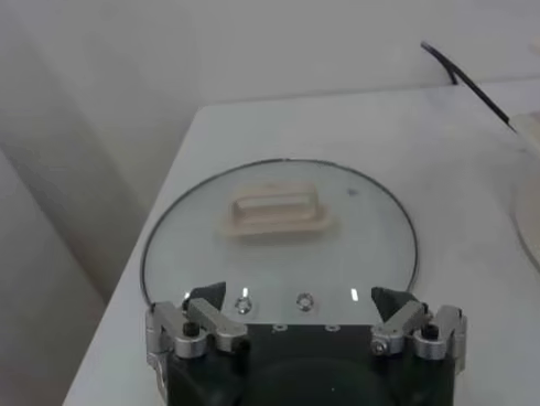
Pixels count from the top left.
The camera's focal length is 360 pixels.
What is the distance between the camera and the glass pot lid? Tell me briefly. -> 36.1 cm, roughly.
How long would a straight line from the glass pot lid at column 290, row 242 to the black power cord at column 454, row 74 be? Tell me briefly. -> I get 45.2 cm.
